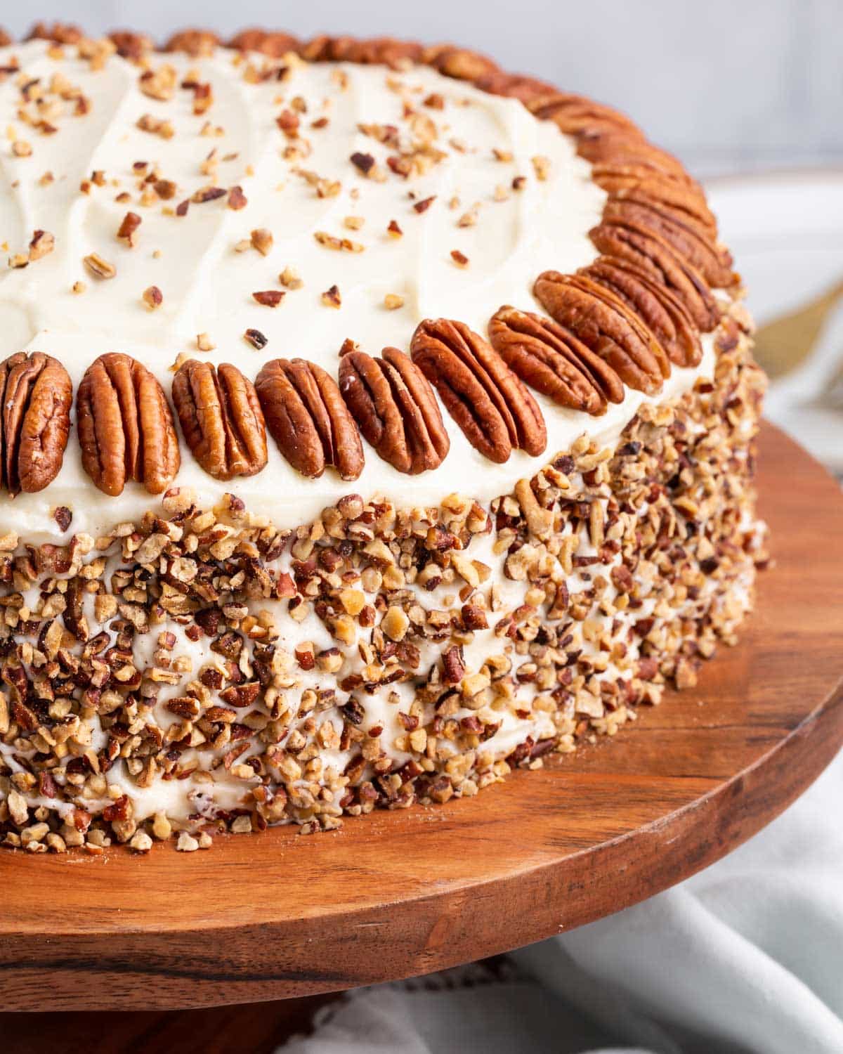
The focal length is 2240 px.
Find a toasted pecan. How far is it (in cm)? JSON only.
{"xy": [126, 426], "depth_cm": 35.9}
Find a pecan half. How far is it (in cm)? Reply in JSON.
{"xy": [478, 389], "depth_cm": 37.7}
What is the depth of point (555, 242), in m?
0.420
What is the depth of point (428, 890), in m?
0.361
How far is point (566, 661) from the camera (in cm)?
39.9
